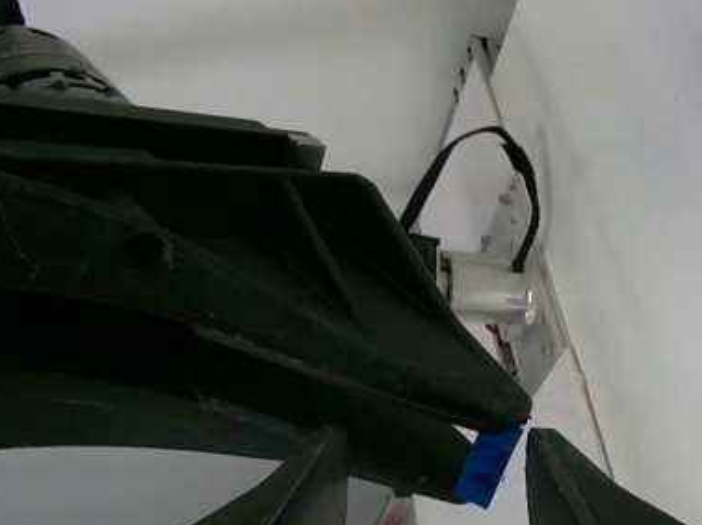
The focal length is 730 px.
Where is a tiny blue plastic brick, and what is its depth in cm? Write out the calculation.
Pixel: (493, 449)
Endpoints: (469, 502), (501, 431)
Size in pixels = sqrt((501 - 469)^2 + (502 - 431)^2) = 78 px
Actual size: about 1.7 cm
Distance from the camera = focal length * actual size / size in pixels = 730 * 1.7 / 78 = 15.9 cm
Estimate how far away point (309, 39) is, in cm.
83.0
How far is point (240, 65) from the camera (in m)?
0.844
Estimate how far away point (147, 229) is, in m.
0.138
